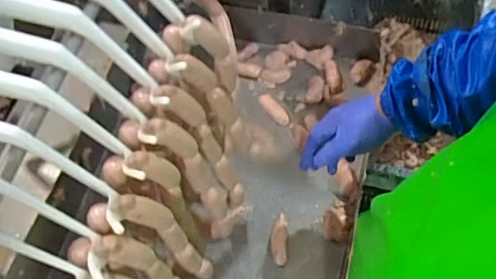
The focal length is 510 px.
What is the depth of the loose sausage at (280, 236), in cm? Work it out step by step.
Opposite edges: (280, 213), (278, 266)
True size ≈ 7.6 cm
Size in the image = √((280 - 278)² + (266 - 213)²) = 53 px
Depth = focal length × true size / size in the image = 510 × 7.6 / 53 = 73.1 cm
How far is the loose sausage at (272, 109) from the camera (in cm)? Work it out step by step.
Opposite edges: (260, 94), (289, 124)
True size ≈ 6.8 cm
Size in the image = √((289 - 260)² + (124 - 94)²) = 42 px
Depth = focal length × true size / size in the image = 510 × 6.8 / 42 = 82.6 cm
